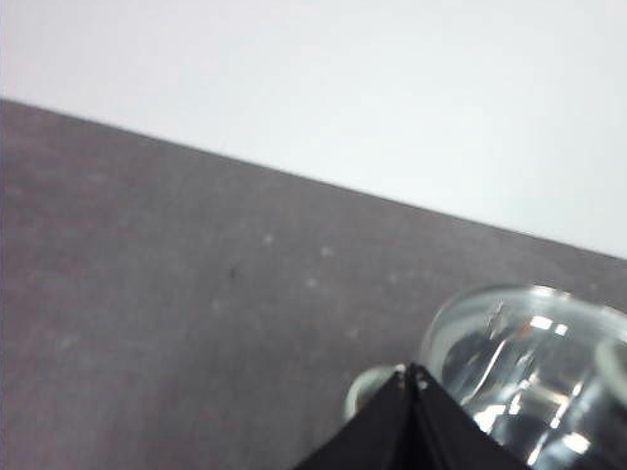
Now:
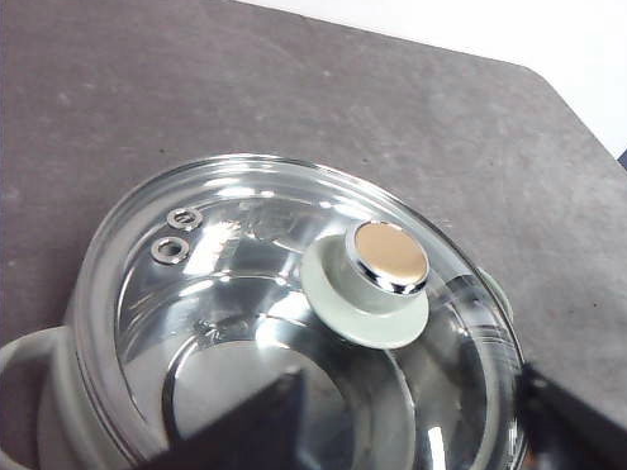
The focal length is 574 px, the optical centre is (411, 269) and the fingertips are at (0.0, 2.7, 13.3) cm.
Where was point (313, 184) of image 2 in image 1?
[598, 324]
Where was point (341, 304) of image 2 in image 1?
out of view
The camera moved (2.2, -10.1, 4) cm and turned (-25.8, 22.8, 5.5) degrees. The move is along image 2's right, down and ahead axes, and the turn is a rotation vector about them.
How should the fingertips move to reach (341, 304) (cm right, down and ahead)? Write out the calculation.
Same point in image 1: out of view, so can't triangulate
Estimated depth ≈ 26.7 cm
Right of the camera = (x − centre x) × depth / focal length = (341 − 411) × 26.7 / 574 = -3.3 cm
Down from the camera = (y − centre y) × depth / focal length = (304 − 269) × 26.7 / 574 = 1.6 cm
Offset = (right, down, depth) − fingertips = (-3.3, 1.6, 26.7) − (0.0, 2.7, 13.3) = (-3.3, -1.1, 13.4) cm
Between the fingers? no
